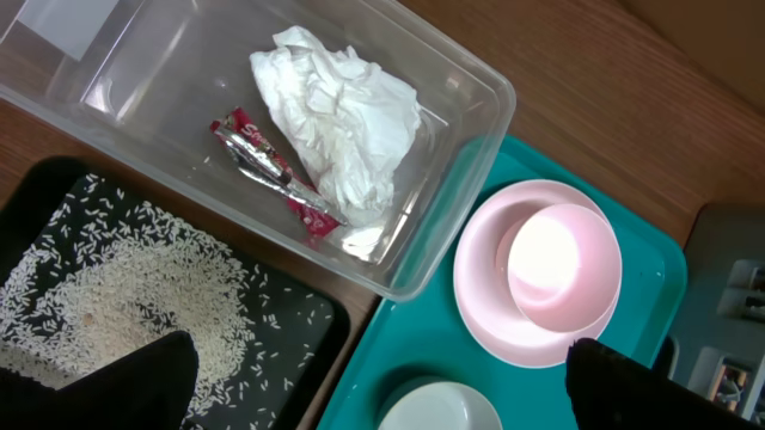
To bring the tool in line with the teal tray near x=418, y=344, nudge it right.
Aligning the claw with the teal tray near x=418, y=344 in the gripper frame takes 3.4 centimetres to the right and 20.6 centimetres down.
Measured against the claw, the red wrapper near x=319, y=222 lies left.
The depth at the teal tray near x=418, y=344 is 37.7 centimetres.
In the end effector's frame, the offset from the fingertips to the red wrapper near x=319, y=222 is 5.7 centimetres to the left, 8.3 centimetres down and 23.2 centimetres forward.
